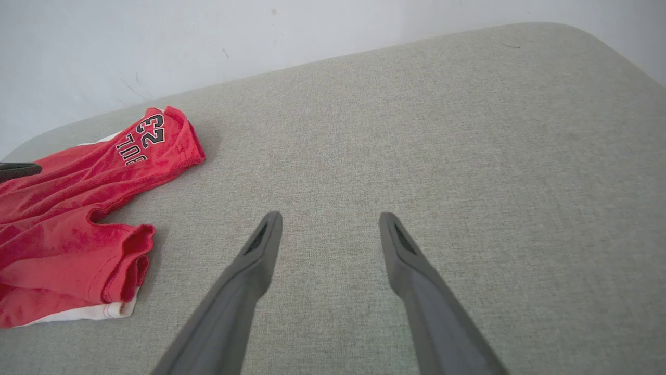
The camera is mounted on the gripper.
**closest to cam between the spot at pixel column 560, row 68 and the spot at pixel column 123, row 270?**
the spot at pixel column 123, row 270

**How far is the spot at pixel column 520, row 195 from where the picture was taken, in centimetres?**
approx. 18.1 cm

**In this photo, does the spot at pixel column 394, row 326 lie less than 10 cm from the point the shot was taken from? (Y/N)**
N

**From the camera, how far is the spot at pixel column 324, row 13, in centimetres?**
approx. 45.5 cm

**Work out which of the spot at pixel column 197, row 216 and the spot at pixel column 228, row 141 is closer to the camera.**
the spot at pixel column 197, row 216

